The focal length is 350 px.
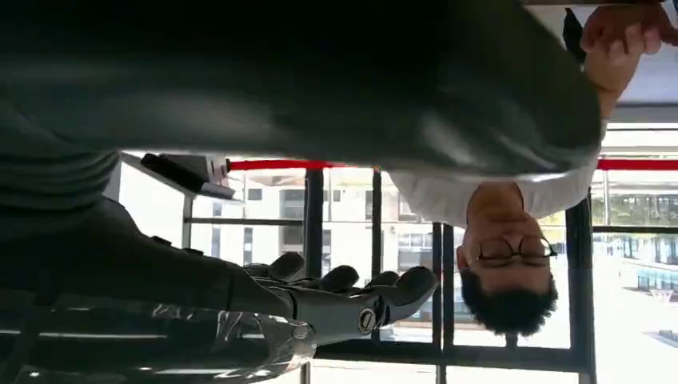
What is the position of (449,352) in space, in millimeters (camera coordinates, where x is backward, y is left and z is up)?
(-3375, -1079, -1548)

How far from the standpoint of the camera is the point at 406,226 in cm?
343.6

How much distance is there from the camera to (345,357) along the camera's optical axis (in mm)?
3566

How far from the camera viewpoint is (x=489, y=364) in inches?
130.13

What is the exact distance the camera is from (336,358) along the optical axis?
3587 mm

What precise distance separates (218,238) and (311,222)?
1.078 meters

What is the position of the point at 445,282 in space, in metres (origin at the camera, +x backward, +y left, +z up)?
(-3.388, -1.040, -0.858)

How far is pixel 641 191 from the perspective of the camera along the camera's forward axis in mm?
3152

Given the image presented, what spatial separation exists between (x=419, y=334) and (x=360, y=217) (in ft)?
4.280

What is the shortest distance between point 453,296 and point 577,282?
1112mm

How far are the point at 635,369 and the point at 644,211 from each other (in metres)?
1.434

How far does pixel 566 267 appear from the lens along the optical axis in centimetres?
321.0

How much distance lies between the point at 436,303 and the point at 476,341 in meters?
0.509

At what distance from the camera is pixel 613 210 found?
10.410 ft

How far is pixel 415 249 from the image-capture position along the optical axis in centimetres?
342.5

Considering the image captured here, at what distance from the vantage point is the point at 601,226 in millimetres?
3187

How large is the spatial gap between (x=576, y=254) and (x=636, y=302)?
0.696 m

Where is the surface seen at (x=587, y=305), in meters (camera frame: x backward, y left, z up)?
(-3.135, -2.266, -1.013)
